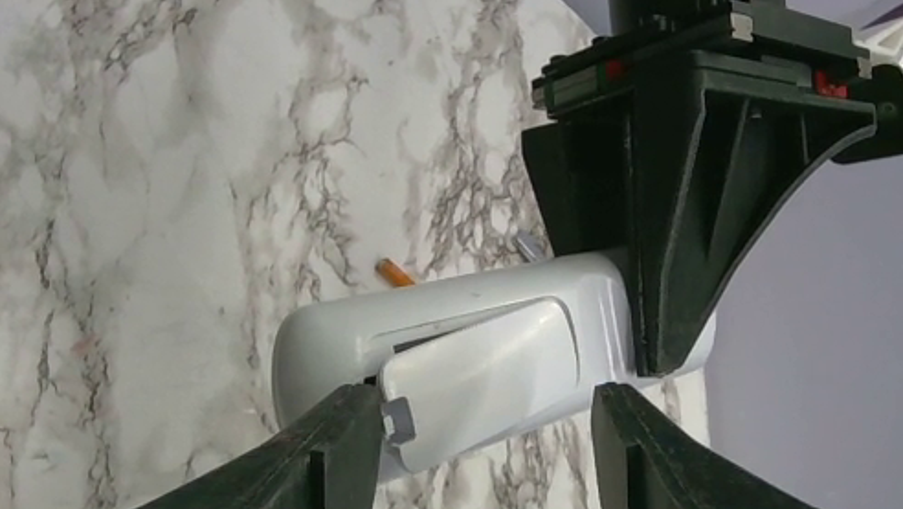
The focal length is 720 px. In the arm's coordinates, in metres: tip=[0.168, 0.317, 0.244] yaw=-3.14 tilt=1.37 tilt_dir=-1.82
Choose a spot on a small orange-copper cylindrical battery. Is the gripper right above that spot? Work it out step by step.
Small orange-copper cylindrical battery: at (386, 265)
Where the gripper would land: (417, 415)
Error right in the picture ≈ 0.160 m, after correcting for the viewing angle (in raw pixels, the point is left of the landing spot)
Error up in the picture ≈ 0.155 m
Picture right, in the arm's axes = (cos(yaw), sin(yaw)) = (cos(-3.14), sin(-3.14)) = (-1.000, -0.002)
Picture up, in the arm's axes = (-sin(yaw), cos(yaw)) = (0.002, -1.000)
Move = error right · picture right + error up · picture up = 0.160 · (-1.000, -0.002) + 0.155 · (0.002, -1.000) = (-0.160, -0.155) m
New position = tip + move = (0.168, 0.317) + (-0.160, -0.155) = (0.008, 0.162) m
Distance to move = √((-0.160)² + (-0.155)²) = 0.223 m
Lined up (within 0.02 m)? 0.223 ≥ 0.02, so no
